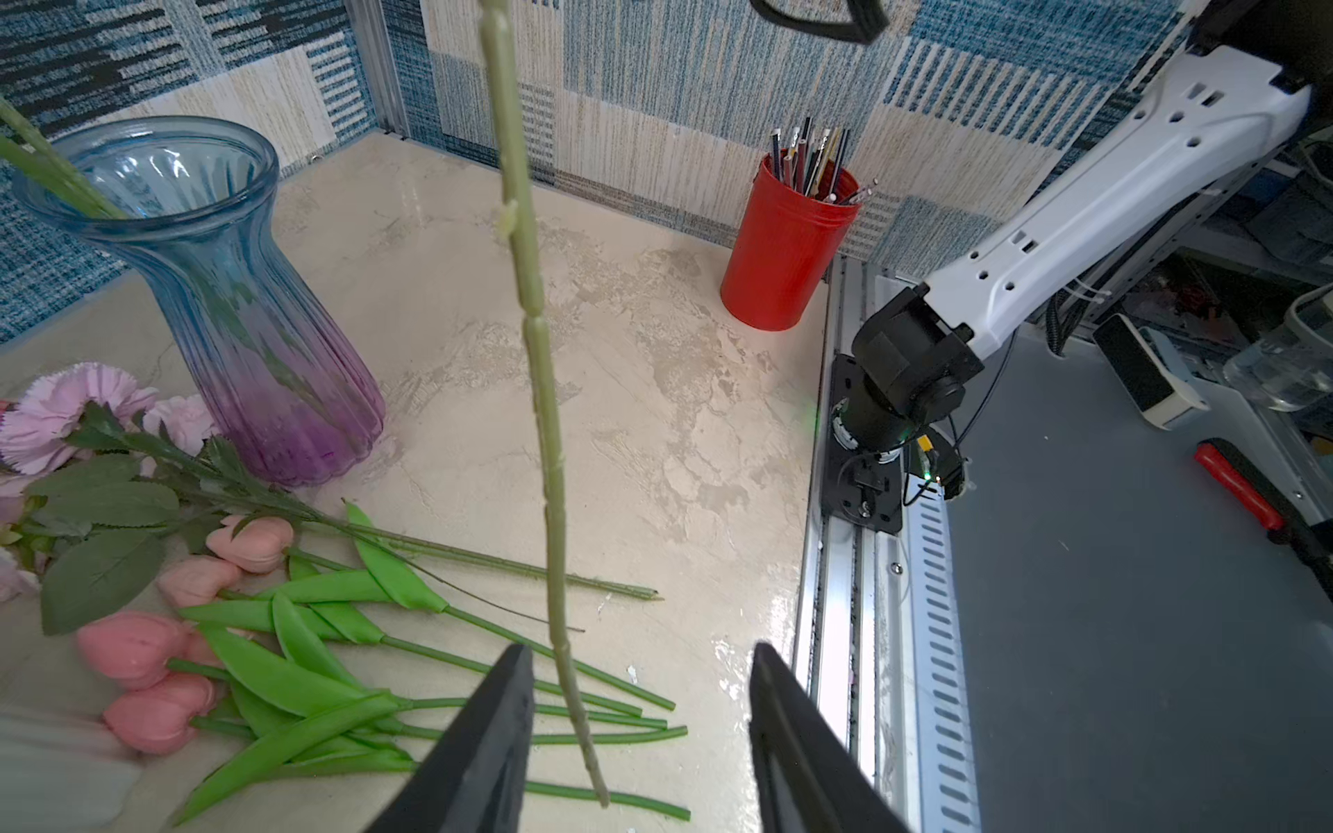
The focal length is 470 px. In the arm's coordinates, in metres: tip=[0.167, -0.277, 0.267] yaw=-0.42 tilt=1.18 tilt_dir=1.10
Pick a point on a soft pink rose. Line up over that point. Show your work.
Soft pink rose: pixel (252, 550)
Where the gripper would land: (599, 775)
Offset right in the picture ≈ -0.234 m
Offset up in the picture ≈ 0.107 m
Picture right, in the arm's axes = (cos(yaw), sin(yaw)) = (cos(-0.42), sin(-0.42)) = (0.913, -0.408)
Picture up, in the arm's axes = (-sin(yaw), cos(yaw)) = (0.408, 0.913)
Move = offset right × picture right + offset up × picture up = -0.234 × (0.913, -0.408) + 0.107 × (0.408, 0.913) = (-0.170, 0.193) m
Target = tip + move = (0.167, -0.277) + (-0.170, 0.193) = (-0.003, -0.084) m
Distance to move = √((-0.170)² + 0.193²) = 0.257 m
Lined up before moving (within 0.02 m)? 0.257 ≥ 0.02, so no
